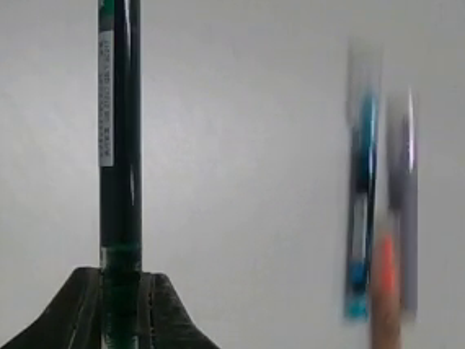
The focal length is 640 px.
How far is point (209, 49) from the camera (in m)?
0.298
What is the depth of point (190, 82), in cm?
29.3
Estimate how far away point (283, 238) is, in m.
0.304
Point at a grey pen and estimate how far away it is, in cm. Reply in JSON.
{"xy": [402, 152], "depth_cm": 33.0}
